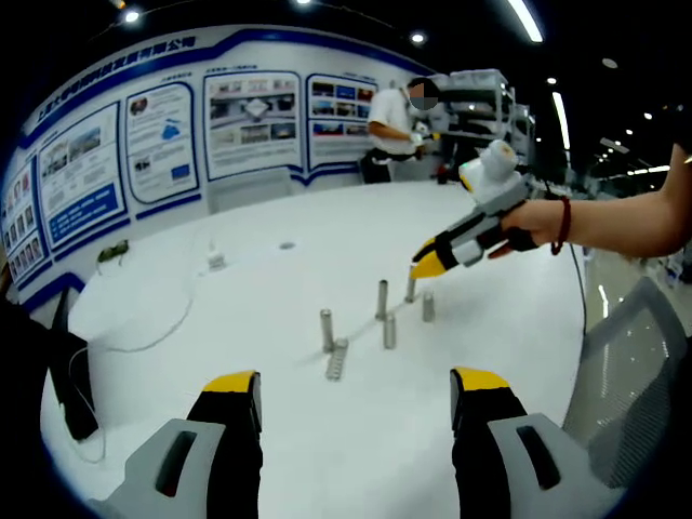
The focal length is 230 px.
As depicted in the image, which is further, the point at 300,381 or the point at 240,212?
the point at 240,212

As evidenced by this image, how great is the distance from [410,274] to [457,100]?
3.039 m

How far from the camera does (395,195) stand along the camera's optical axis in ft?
3.429

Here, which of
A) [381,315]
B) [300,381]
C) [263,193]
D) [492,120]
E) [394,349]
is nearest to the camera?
[300,381]

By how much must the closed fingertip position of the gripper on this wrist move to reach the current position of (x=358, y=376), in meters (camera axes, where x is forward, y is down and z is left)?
(0.110, 0.061, -0.004)

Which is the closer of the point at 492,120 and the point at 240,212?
the point at 240,212

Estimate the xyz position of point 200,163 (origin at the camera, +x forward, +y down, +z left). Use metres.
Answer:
(1.555, -0.891, 1.324)

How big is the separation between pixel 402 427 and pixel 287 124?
2383 mm

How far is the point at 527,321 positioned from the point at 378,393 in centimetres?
25.7

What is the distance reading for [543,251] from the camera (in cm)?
50.1

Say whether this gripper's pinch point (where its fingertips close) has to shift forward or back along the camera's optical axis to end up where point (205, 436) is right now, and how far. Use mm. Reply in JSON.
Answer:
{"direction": "back", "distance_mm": 68}

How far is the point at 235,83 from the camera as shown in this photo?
1.375 meters

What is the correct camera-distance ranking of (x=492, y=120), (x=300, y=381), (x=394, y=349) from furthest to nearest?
(x=492, y=120) > (x=394, y=349) > (x=300, y=381)

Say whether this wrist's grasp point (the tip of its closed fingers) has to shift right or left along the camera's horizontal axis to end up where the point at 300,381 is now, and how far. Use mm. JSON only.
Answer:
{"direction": "left", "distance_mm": 58}

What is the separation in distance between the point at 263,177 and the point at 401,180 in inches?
38.81

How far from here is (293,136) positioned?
197.5 centimetres

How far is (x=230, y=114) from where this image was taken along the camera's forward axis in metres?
1.511

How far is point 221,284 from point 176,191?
6.066 ft

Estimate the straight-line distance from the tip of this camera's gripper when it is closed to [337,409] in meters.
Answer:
0.110

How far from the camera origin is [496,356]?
228mm

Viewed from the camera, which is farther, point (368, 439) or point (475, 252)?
point (475, 252)

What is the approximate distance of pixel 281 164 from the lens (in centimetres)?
204.7

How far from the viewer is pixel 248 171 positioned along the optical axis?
1.867 m

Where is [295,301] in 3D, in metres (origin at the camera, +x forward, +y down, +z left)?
(0.346, 0.056, 0.086)

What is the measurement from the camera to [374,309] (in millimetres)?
325

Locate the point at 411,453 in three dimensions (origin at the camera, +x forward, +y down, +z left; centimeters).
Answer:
(14.3, 16.3, -5.2)

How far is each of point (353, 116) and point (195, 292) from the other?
8.508 ft
